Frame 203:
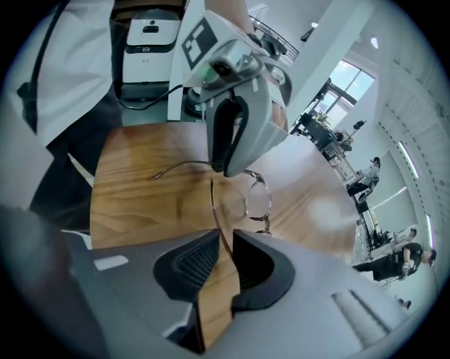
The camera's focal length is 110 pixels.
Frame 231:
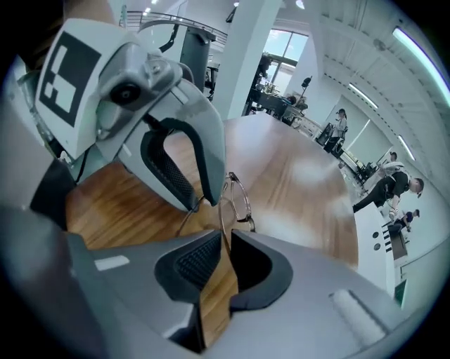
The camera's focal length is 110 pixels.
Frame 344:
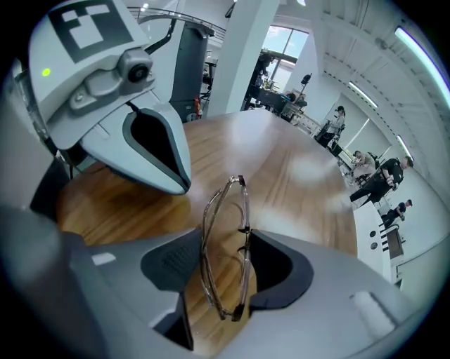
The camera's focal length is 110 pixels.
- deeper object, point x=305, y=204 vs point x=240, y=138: point x=240, y=138
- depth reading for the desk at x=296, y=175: 237mm
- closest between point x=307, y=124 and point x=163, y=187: point x=163, y=187
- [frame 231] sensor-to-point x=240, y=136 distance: 307mm
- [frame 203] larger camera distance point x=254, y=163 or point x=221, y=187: point x=254, y=163
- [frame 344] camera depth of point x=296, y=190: 205mm
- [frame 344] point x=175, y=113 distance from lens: 105mm
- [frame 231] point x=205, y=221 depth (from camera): 136mm
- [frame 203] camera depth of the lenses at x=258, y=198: 184mm
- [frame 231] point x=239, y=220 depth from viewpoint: 149mm
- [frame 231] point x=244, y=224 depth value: 146mm
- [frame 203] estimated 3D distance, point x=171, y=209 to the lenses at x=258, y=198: 141mm
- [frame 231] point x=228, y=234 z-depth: 133mm
